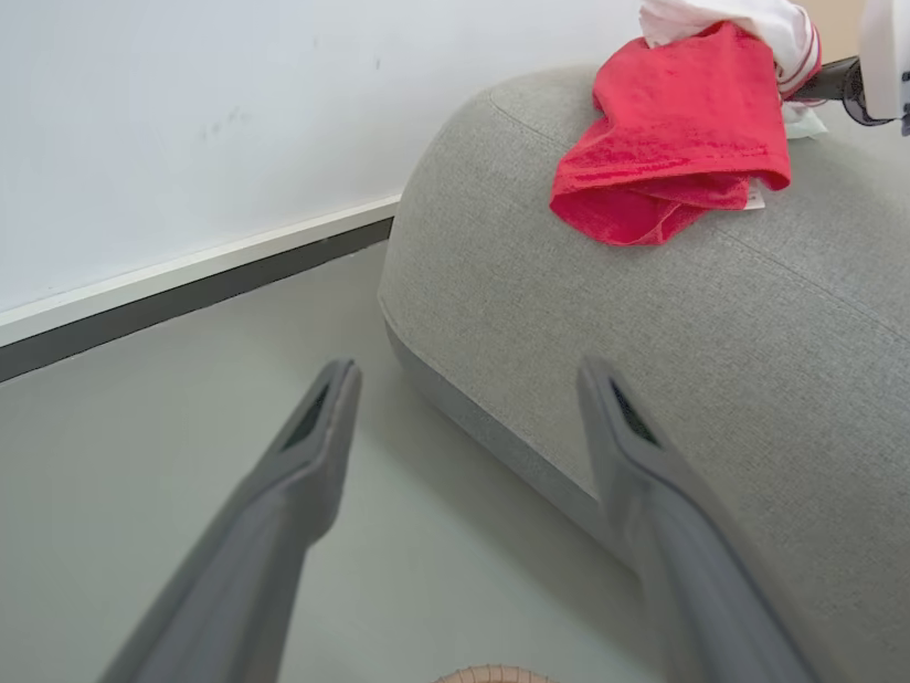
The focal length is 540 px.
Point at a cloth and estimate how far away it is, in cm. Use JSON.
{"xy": [663, 163], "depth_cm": 31.4}
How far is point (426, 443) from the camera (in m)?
0.56
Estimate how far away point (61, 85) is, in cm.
37.8
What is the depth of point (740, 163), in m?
0.30
